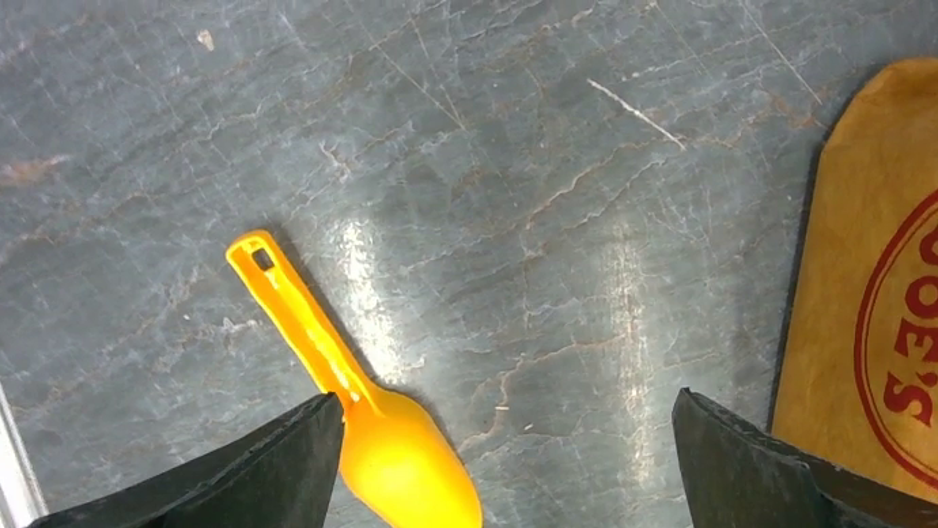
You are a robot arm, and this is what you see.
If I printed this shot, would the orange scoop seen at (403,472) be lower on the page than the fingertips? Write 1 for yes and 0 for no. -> 1
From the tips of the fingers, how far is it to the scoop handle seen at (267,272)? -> 21.3 cm
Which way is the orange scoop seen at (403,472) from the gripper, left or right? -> left
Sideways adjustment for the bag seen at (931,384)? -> right by 20.2 cm
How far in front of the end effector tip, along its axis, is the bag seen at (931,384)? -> 7.5 cm
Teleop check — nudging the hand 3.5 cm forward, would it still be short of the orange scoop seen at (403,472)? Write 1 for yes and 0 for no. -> 1
